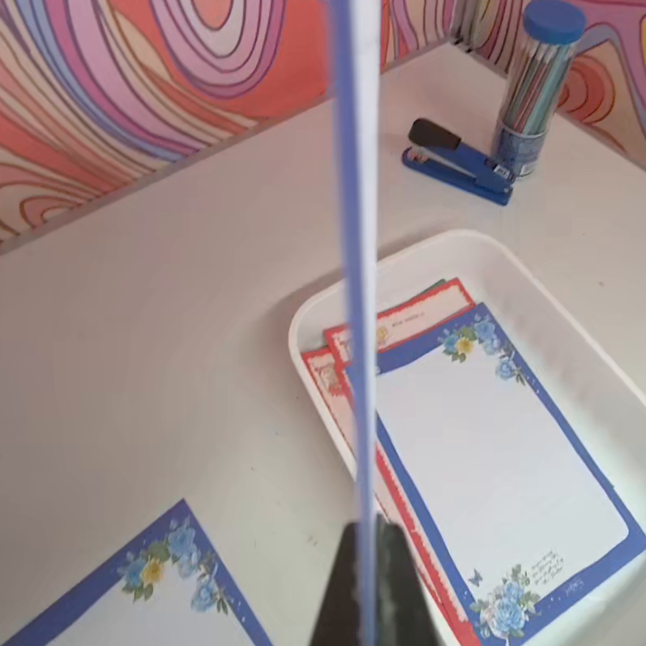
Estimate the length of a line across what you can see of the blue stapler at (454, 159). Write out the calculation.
Physical span ≈ 14.5 cm
Edges: (409, 139), (512, 185)
Span in pixels = √((512 − 409)² + (185 − 139)²) = 113 px
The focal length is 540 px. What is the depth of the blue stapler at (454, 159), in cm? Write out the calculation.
Distance from the camera = focal length × physical span ÷ span in pixels = 540 × 14.5 ÷ 113 = 69.3 cm
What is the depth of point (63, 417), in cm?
50.1
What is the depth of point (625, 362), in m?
0.570
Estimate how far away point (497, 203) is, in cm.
70.4
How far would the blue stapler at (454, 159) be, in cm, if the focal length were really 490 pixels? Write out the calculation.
Distance from the camera = focal length × physical span ÷ span in pixels = 490 × 14.5 ÷ 113 = 62.9 cm
